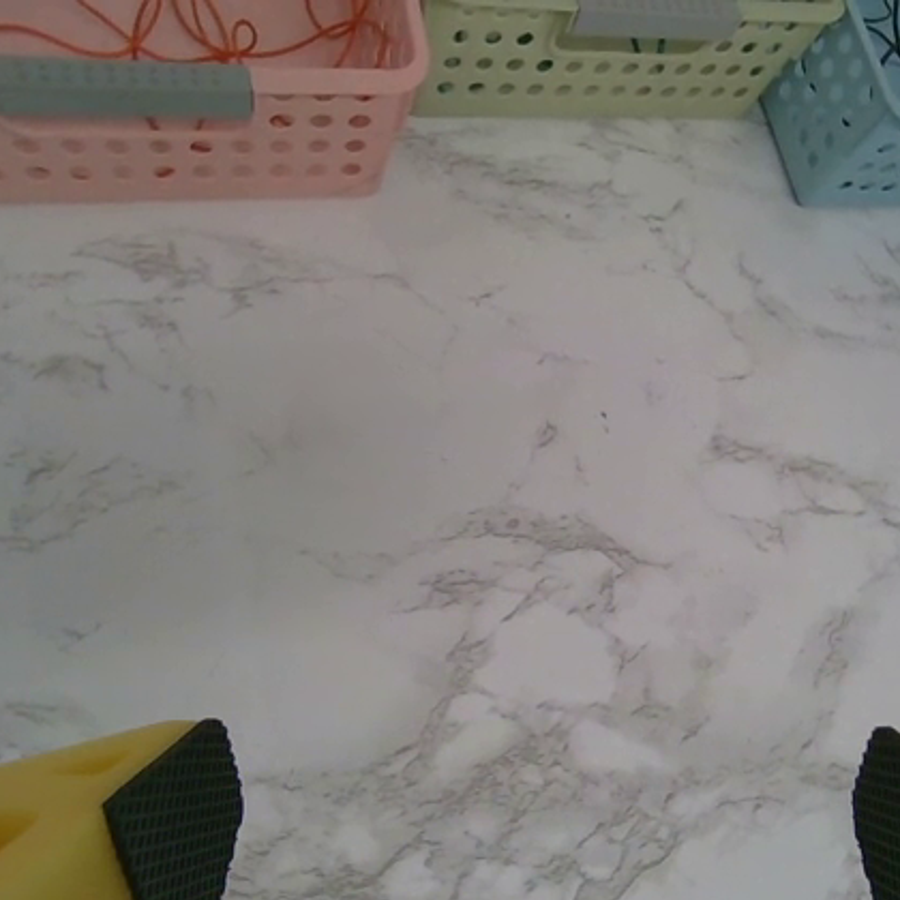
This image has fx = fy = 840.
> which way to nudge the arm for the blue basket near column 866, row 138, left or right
right
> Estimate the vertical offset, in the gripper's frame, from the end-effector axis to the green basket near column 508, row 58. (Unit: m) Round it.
up 0.07 metres
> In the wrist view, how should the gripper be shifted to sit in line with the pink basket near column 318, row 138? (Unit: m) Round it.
left 0.09 metres, up 0.04 metres
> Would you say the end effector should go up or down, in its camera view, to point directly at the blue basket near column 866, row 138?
up
